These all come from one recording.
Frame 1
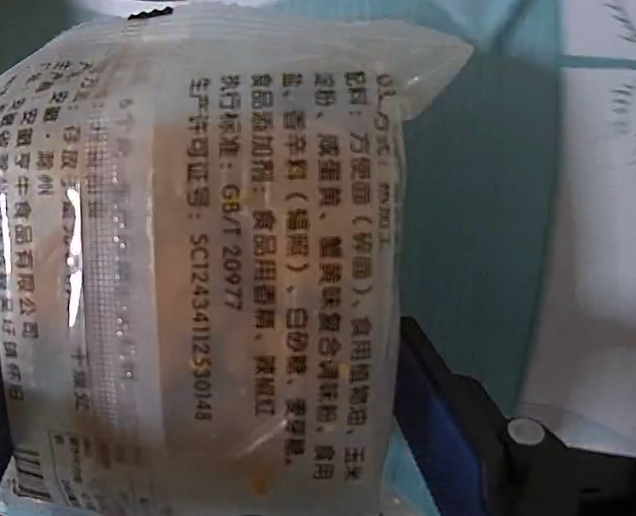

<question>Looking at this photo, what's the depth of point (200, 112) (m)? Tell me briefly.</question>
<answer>It's 0.080 m away.</answer>
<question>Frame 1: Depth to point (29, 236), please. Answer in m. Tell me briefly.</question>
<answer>The depth is 0.081 m.</answer>
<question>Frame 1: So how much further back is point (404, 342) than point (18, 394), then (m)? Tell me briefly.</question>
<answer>About 0.020 m.</answer>
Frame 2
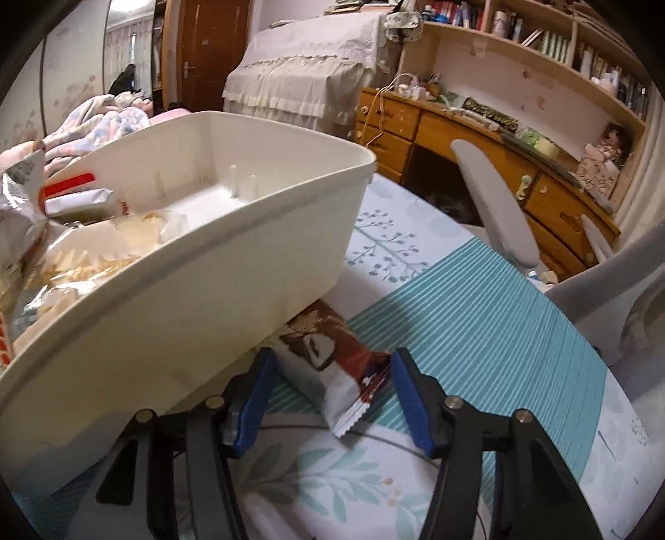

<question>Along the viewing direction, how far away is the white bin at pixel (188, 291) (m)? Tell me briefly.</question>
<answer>About 0.069 m from the camera.</answer>
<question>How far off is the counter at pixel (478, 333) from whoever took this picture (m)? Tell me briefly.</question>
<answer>It's roughly 0.158 m from the lens.</answer>
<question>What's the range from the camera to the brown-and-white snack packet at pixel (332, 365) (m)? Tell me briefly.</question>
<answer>Roughly 0.113 m from the viewpoint.</answer>
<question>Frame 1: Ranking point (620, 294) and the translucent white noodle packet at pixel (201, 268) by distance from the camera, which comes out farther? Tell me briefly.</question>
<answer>Point (620, 294).</answer>
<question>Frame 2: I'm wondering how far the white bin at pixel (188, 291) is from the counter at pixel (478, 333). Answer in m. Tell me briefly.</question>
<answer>I get 0.175 m.</answer>
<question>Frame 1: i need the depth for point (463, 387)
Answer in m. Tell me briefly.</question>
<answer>It's about 0.092 m away.</answer>
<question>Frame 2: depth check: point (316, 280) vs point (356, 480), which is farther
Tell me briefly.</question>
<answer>It would be point (316, 280).</answer>
